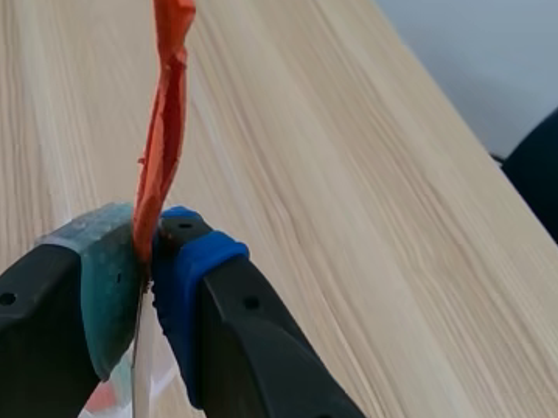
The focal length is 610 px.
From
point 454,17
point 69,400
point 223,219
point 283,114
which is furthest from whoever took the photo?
point 454,17

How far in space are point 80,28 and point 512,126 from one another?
2.454 ft

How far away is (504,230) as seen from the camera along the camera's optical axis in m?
0.53

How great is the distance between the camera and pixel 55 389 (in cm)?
9.0

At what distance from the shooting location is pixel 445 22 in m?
1.03

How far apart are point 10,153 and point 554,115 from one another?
1.747ft

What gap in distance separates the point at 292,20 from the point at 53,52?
257 mm

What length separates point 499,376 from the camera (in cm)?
44.3

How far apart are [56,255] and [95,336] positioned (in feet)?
0.06

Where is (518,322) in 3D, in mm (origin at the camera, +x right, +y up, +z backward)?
(177, -85, -476)

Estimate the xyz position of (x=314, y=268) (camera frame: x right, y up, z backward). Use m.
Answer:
(0.026, -0.045, -0.467)

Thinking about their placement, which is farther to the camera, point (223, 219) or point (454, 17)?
point (454, 17)

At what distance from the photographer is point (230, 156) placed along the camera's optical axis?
20.52 inches

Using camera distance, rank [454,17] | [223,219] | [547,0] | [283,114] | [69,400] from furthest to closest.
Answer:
[454,17], [547,0], [283,114], [223,219], [69,400]

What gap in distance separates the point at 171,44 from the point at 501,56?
101.0 centimetres

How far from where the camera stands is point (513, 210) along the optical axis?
21.68 inches

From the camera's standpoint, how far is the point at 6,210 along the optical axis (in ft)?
1.43

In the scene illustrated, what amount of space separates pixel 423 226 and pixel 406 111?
0.14m

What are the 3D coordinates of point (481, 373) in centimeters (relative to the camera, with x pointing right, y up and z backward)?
(14.0, -11.5, -44.1)

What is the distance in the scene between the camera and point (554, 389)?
1.465 feet

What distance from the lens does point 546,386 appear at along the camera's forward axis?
44.7 cm

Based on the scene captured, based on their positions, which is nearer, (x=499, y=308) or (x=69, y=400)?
(x=69, y=400)

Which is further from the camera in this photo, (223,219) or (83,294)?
(223,219)
